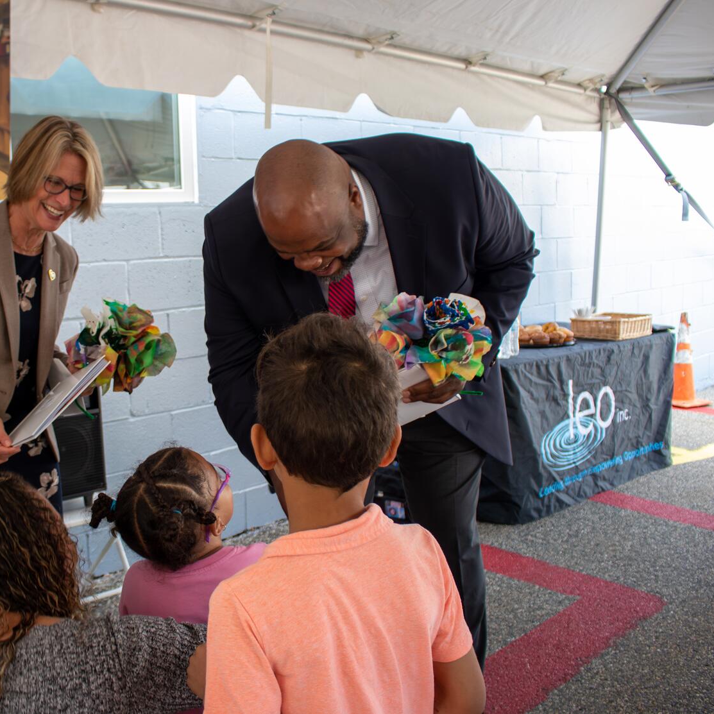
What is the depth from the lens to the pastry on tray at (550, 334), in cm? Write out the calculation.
Edges: (518, 336), (573, 333)
Real size parallel to the image plane ≈ 27.5 cm
Apparent size = sqrt((573 - 518)^2 + (336 - 333)^2) = 55 px
Focal length ≈ 830 px
Depth = focal length * real size / apparent size = 830 * 27.5 / 55 = 415.0 cm
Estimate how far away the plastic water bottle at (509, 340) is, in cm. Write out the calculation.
Edges: (519, 316), (508, 358)
Real size parallel to the image plane ≈ 19.8 cm
Apparent size = sqrt((519 - 508)^2 + (358 - 316)^2) = 43 px
Depth = focal length * real size / apparent size = 830 * 19.8 / 43 = 382.2 cm
